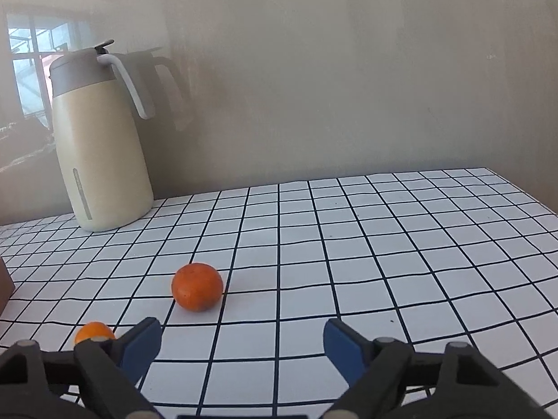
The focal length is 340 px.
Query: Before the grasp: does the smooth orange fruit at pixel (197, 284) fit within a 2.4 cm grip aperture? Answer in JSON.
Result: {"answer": false}
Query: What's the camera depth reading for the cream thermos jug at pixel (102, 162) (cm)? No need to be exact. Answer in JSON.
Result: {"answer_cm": 43}
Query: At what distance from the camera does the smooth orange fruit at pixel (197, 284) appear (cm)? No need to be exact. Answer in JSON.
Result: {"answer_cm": 26}
